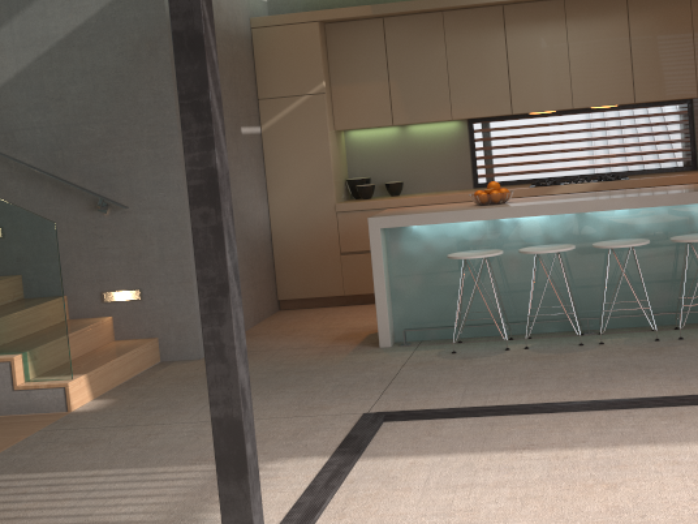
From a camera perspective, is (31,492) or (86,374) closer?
(31,492)

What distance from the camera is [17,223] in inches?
274

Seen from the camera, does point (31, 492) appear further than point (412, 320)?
No

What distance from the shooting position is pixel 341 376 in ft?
23.5

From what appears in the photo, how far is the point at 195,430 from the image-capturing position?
242 inches

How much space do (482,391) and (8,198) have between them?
3950mm

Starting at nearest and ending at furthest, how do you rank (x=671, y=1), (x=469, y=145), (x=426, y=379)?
(x=426, y=379), (x=671, y=1), (x=469, y=145)

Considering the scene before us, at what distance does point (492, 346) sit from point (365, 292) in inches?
102

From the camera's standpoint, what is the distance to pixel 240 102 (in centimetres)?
953

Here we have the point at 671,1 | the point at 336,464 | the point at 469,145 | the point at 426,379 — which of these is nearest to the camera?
the point at 336,464

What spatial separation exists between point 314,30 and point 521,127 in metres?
2.08

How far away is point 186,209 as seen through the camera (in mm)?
8147

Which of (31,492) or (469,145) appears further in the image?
(469,145)

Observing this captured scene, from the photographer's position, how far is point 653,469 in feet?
15.4

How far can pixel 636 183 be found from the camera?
9.45 m

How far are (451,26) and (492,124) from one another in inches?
41.7

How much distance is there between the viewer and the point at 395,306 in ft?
26.5

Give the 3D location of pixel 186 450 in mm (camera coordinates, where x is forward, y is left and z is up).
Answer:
(5757, 789, -918)

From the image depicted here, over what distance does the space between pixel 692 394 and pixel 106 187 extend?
173 inches

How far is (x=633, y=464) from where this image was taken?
4809 mm

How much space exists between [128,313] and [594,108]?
178 inches

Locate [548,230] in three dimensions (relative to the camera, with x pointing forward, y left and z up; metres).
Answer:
(7.79, -1.37, 0.22)

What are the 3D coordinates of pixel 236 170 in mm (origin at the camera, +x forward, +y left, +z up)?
(9310, 902, 741)
